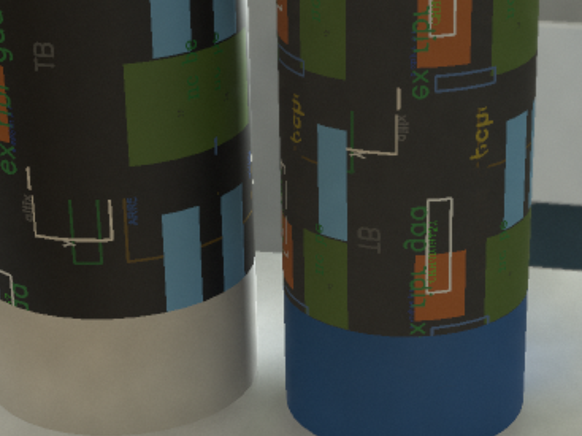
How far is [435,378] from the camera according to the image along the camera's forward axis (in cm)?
50.6

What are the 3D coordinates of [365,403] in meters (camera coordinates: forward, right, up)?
(0.511, 0.022, -0.055)

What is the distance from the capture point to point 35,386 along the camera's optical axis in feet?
1.743

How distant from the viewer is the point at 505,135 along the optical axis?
48.7 centimetres

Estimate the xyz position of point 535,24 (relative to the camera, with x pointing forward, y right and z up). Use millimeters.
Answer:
(488, 70, 55)

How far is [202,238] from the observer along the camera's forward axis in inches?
20.33

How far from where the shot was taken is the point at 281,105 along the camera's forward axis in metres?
0.504

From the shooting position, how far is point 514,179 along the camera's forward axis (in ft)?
1.628

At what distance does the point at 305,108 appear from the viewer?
488mm

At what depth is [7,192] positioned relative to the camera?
20.02 inches

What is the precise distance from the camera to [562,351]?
1.888ft
